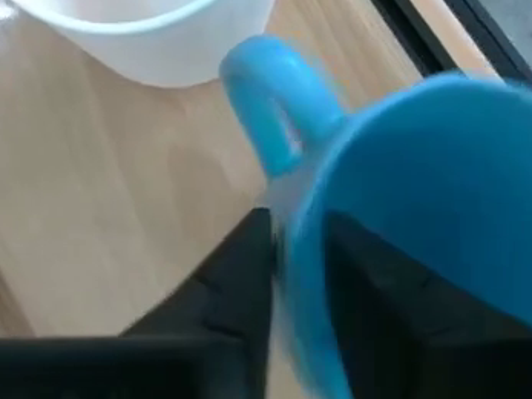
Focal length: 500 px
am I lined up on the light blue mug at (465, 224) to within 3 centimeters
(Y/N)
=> N
